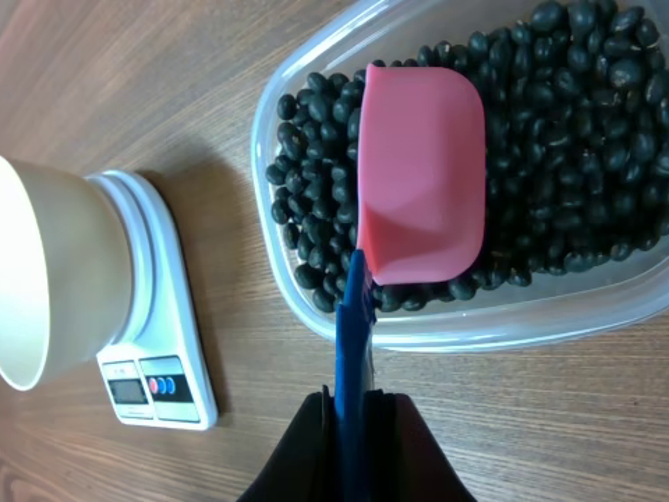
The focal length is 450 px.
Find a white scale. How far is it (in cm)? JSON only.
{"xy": [151, 363], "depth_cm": 36.4}
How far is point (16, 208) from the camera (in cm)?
36.3
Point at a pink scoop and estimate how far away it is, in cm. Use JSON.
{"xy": [420, 147], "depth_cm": 12.9}
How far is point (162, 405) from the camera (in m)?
0.370
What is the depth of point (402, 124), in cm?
13.0
